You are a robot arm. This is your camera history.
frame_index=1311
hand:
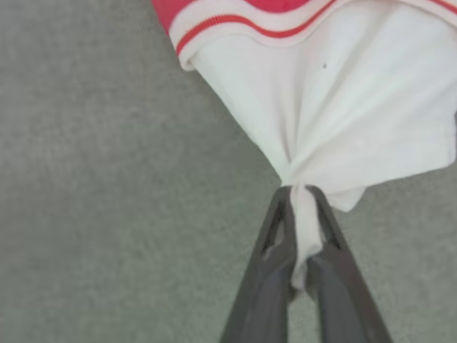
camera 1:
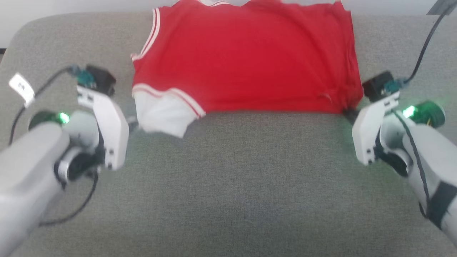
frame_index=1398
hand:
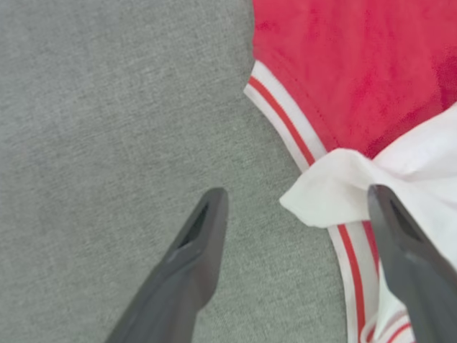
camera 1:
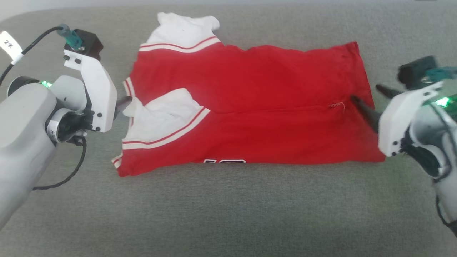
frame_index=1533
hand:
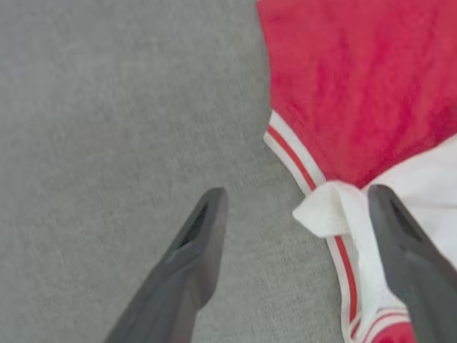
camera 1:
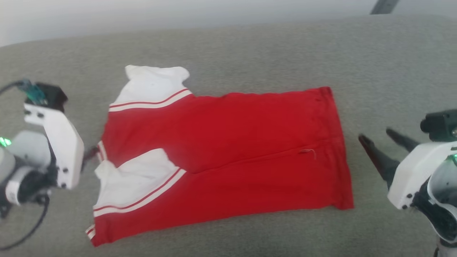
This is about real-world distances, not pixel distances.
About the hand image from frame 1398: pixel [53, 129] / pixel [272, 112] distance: 12 cm
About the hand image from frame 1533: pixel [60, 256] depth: 25 cm
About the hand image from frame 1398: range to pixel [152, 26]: 20 cm
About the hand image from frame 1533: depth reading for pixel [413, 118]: 18 cm
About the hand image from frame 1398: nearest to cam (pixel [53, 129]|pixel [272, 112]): pixel [272, 112]
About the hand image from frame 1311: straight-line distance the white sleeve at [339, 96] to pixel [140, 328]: 14 cm
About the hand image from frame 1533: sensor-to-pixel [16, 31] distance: 24 cm
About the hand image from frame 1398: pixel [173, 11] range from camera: 20 cm
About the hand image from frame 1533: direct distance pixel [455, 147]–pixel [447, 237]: 5 cm
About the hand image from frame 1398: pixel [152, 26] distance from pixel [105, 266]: 13 cm
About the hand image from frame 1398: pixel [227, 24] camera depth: 19 cm
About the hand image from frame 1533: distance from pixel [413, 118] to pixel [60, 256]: 23 cm
